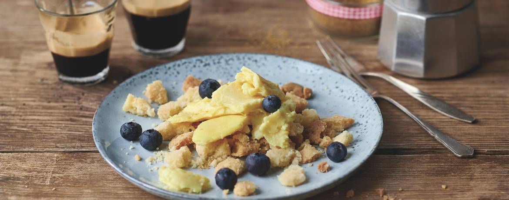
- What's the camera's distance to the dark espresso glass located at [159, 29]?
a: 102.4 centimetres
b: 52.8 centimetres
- b
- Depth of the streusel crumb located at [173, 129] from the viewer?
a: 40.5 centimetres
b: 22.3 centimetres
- a
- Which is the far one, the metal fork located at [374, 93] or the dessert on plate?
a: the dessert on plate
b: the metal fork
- b
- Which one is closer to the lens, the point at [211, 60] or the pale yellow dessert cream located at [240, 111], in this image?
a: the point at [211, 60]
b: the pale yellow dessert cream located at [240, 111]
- b
